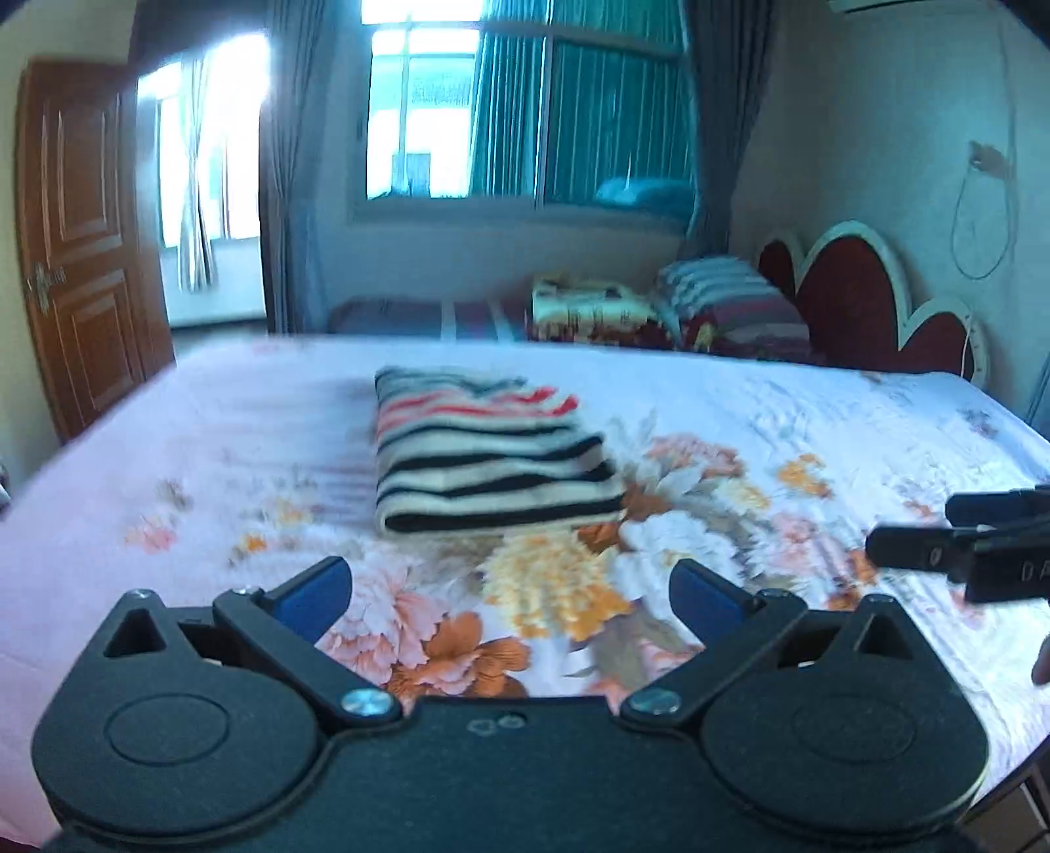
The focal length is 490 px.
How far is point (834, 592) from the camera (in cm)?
35.5
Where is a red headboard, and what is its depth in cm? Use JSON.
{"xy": [865, 302], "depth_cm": 143.2}
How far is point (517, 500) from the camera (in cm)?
42.1
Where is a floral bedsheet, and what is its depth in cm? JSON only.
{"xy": [196, 473], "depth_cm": 43.1}
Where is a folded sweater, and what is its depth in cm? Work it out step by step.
Position in the image: (489, 459)
Edge pixels: (375, 451), (604, 451)
Apparent size = 604 - 375 = 229 px
True size ≈ 22.0 cm
Distance from the camera = focal length * true size / apparent size = 490 * 22.0 / 229 = 47.1 cm
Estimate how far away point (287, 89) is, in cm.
139.1
